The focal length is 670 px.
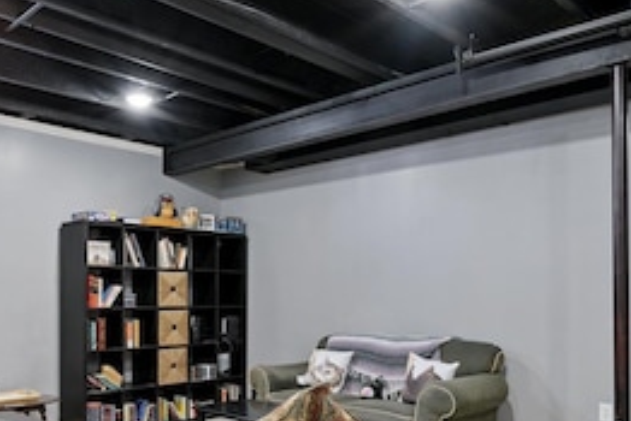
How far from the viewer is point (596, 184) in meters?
4.60

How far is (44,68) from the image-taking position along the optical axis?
15.6ft

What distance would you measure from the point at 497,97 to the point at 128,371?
12.2 feet

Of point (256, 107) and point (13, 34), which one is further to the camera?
point (256, 107)

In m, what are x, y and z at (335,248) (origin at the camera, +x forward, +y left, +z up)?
(5.94, -0.16, -0.37)

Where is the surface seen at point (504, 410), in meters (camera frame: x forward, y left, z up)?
(4.68, -1.32, -1.42)

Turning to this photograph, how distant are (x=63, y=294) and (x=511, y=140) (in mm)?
3738

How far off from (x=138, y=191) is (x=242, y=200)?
1.06 meters

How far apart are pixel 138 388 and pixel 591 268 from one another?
3688 millimetres

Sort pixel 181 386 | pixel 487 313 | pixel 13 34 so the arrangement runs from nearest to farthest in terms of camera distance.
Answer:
pixel 13 34, pixel 487 313, pixel 181 386

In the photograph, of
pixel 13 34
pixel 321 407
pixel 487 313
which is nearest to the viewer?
pixel 321 407

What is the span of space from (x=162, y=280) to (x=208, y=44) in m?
2.32

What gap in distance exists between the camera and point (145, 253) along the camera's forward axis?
235 inches

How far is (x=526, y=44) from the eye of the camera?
405 centimetres

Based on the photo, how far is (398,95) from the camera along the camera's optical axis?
193 inches

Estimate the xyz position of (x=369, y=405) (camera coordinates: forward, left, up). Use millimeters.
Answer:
(4366, -353, -1311)

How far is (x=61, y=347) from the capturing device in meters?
5.48

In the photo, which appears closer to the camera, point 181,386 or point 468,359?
point 468,359

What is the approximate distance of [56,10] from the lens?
12.5 feet

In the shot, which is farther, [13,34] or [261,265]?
[261,265]

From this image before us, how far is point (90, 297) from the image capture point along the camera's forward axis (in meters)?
5.32

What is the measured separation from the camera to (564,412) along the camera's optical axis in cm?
446

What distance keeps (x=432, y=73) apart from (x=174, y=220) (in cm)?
271
